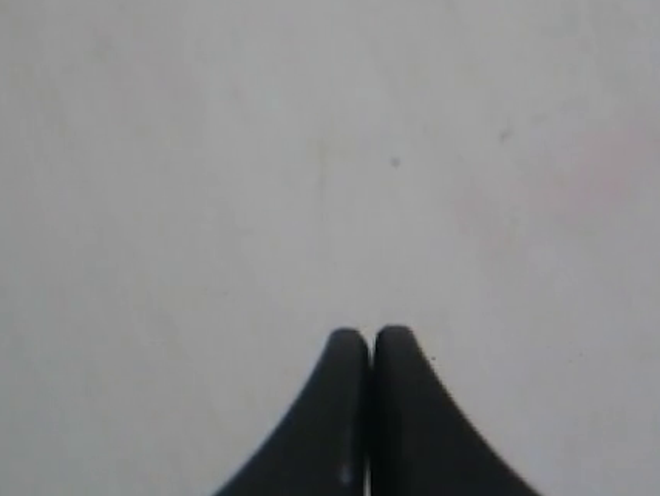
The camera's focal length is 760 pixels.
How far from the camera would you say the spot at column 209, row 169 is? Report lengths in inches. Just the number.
13
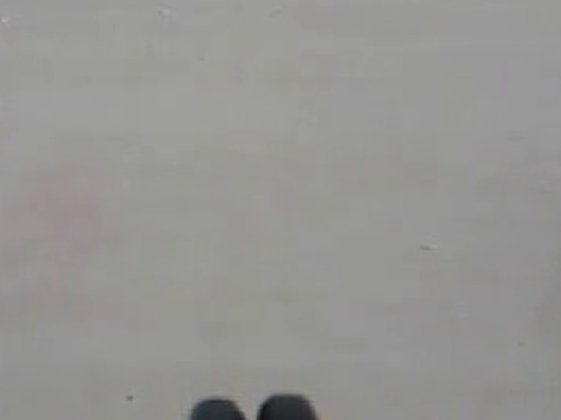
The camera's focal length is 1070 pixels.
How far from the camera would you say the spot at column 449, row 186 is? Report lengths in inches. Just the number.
18
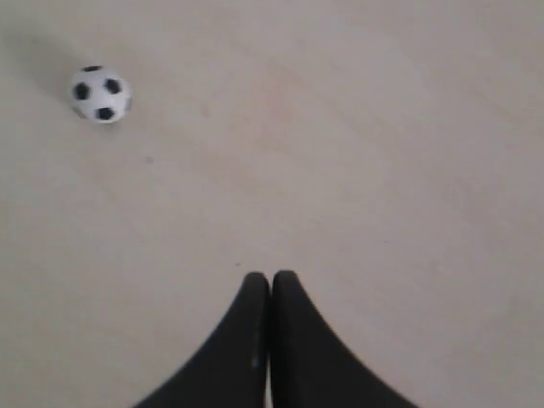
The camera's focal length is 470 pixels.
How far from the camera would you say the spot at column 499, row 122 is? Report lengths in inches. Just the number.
14
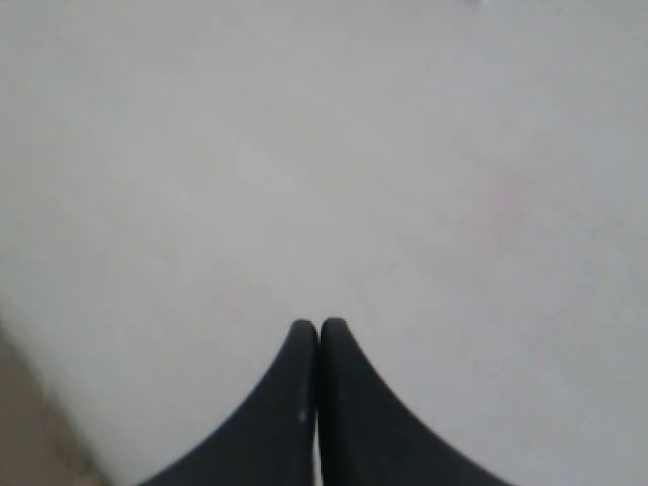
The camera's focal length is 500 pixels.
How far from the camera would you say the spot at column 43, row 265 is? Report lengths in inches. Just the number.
17
